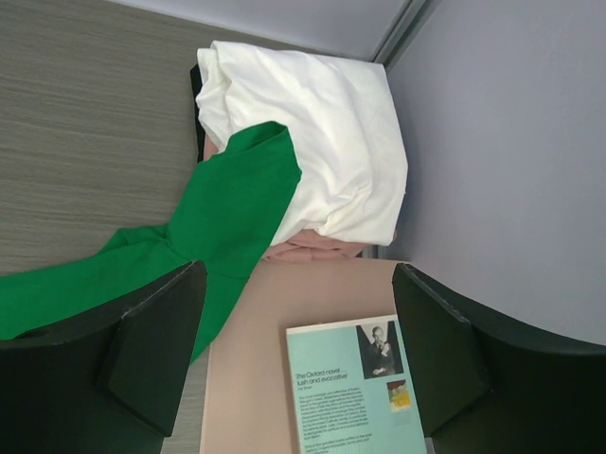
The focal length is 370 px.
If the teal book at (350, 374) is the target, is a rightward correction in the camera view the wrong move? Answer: no
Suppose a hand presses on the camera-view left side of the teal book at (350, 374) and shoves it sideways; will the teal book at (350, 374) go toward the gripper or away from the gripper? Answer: away from the gripper
